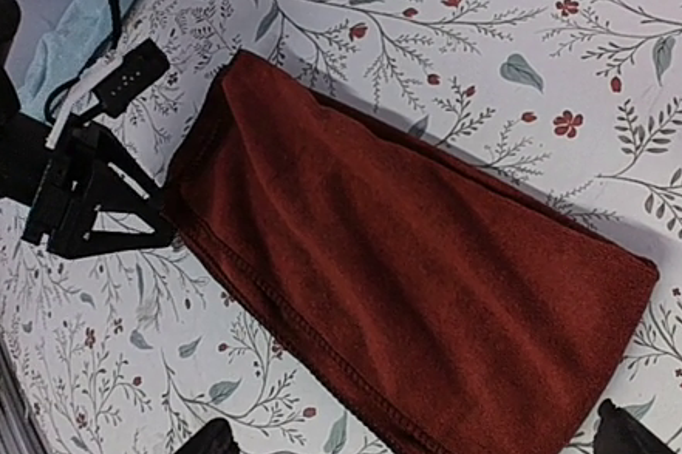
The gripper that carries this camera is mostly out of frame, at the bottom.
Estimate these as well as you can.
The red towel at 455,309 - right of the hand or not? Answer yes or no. Yes
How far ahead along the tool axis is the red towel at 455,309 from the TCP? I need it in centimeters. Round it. Roughly 15 centimeters ahead of the tips.
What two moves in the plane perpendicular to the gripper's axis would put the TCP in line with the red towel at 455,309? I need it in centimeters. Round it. Go 2 centimeters to the right and 9 centimeters down.
